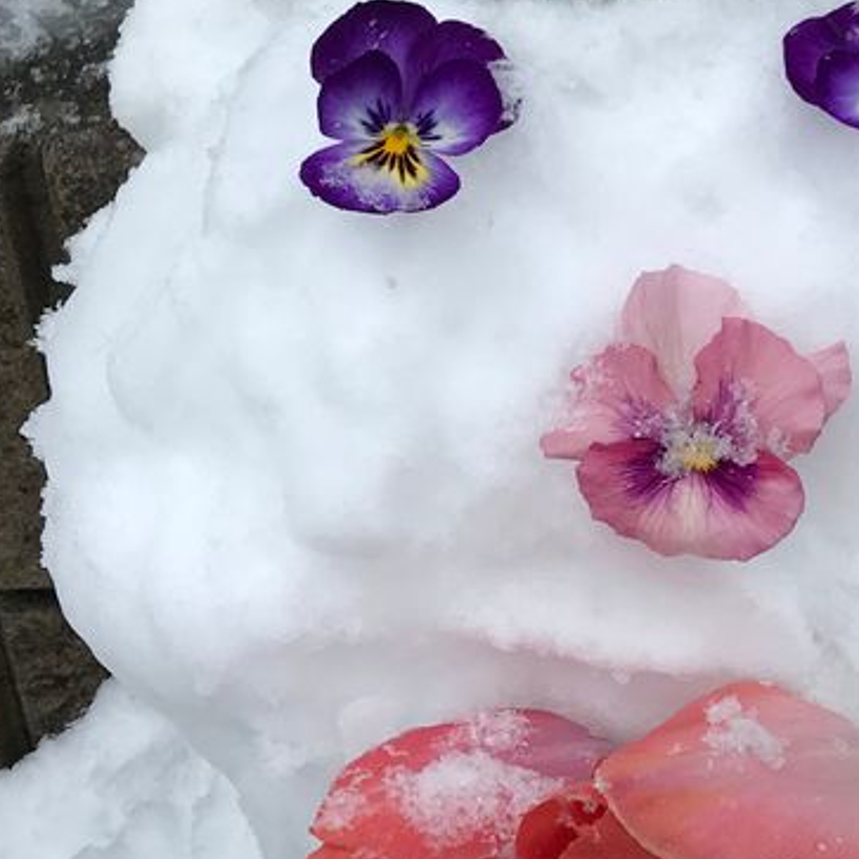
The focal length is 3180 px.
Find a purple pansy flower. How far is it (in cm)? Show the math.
Pixel: (398, 107)
Opposite edges: (351, 207), (441, 22)
Apparent size = √((441 - 351)² + (207 - 22)²) = 206 px
Physical size ≈ 4.0 cm
Depth = focal length · physical size / apparent size = 3180 · 4.0 / 206 = 61.7 cm
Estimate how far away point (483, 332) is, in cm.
61.9
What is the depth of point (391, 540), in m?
0.621
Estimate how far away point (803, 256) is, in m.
0.616
